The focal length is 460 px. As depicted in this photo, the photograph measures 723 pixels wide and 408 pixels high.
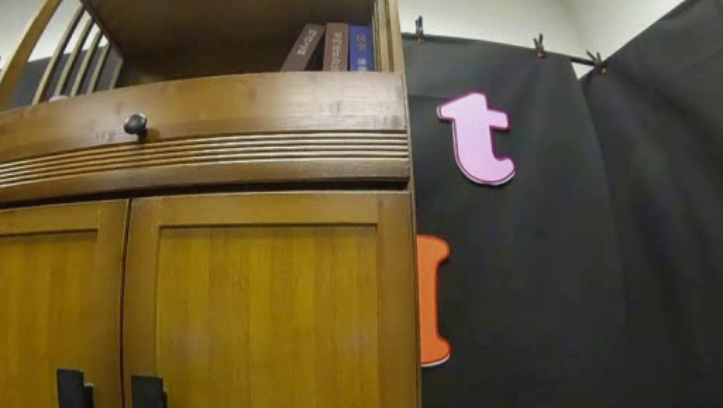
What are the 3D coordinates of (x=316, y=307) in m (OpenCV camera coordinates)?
(-0.040, 0.102, 0.386)

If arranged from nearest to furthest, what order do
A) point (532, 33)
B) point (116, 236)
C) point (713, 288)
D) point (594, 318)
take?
point (116, 236) → point (713, 288) → point (594, 318) → point (532, 33)

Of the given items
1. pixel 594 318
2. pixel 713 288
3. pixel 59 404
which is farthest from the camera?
pixel 594 318

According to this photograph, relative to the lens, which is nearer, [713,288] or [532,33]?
[713,288]

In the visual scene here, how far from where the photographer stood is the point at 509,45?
1.222 meters

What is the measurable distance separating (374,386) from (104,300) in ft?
0.897

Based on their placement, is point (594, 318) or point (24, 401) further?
point (594, 318)

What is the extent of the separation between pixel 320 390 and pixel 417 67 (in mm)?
1014

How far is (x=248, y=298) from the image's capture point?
1.267ft

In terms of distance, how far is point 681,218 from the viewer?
0.831 meters

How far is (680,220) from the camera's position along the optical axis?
83.1cm

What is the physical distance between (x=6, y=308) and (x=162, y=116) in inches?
11.38

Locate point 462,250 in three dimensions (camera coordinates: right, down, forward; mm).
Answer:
(220, 110, 956)

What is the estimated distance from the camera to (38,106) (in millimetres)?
444

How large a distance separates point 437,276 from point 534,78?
0.705m

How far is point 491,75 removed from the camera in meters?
1.157

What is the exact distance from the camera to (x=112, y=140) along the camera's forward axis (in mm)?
434

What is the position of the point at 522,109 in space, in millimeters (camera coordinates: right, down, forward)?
(412, -293, 1111)

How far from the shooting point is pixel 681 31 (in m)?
0.904

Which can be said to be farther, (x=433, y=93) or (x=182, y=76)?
(x=433, y=93)

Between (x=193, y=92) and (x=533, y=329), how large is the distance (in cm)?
82.5

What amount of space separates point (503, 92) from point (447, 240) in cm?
50.1

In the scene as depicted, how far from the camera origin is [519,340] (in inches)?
34.59
